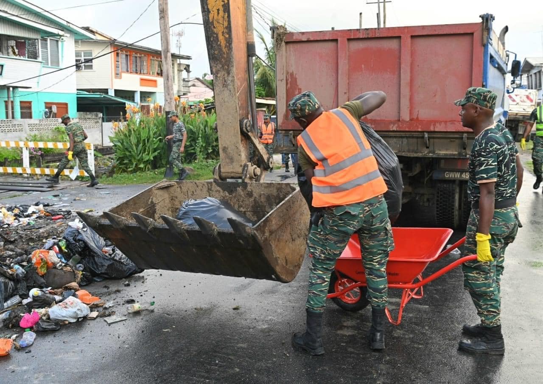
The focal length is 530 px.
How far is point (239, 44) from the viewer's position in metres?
4.83

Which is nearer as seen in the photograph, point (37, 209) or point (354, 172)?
point (354, 172)

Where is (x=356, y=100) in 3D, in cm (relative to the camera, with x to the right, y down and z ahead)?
(60, -64, 373)

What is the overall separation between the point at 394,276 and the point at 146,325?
6.42 feet

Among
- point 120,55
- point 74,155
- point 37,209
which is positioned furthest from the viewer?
point 120,55

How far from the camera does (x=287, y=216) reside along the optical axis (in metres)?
4.13

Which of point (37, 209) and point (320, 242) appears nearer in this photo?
point (320, 242)

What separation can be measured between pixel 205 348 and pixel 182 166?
421 inches

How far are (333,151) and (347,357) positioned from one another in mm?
1379

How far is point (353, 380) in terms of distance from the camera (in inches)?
128

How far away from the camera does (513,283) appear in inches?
197

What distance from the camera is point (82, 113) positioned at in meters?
26.7

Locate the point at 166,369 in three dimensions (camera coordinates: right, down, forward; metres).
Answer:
(-0.68, 1.15, 3.44)

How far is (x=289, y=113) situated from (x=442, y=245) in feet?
11.1

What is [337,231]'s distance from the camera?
3.52 m

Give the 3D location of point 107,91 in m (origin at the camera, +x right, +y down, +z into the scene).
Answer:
(-11.21, -6.90, 36.28)

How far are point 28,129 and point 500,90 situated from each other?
1673 centimetres

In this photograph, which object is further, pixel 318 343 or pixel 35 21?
pixel 35 21

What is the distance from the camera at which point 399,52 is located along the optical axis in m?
6.50

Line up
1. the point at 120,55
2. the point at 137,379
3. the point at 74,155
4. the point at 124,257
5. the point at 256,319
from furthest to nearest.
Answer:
the point at 120,55, the point at 74,155, the point at 124,257, the point at 256,319, the point at 137,379

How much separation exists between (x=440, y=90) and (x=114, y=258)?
4.20m

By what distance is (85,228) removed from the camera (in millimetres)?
5902

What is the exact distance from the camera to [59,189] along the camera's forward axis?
11977 millimetres
